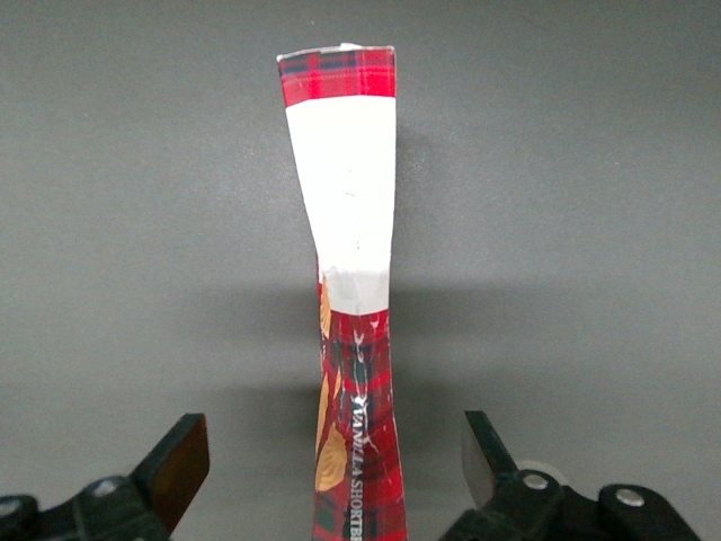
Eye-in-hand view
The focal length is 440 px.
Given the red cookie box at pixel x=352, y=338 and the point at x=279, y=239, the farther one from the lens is the point at x=279, y=239.
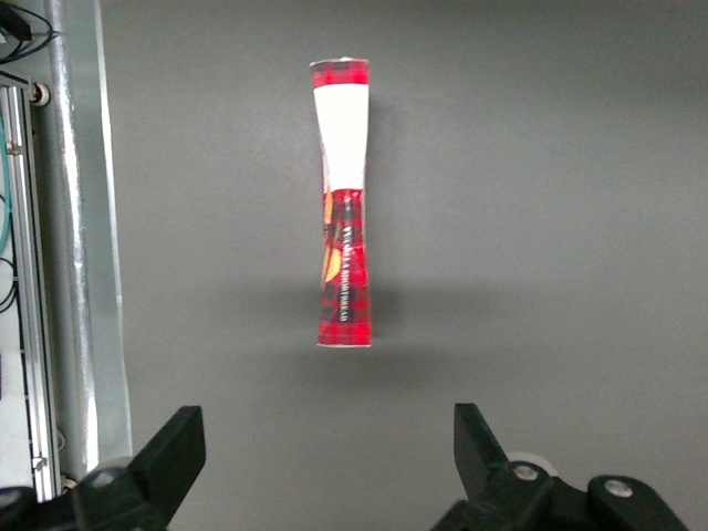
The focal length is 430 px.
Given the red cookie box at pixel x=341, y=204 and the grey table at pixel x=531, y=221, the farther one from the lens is the grey table.
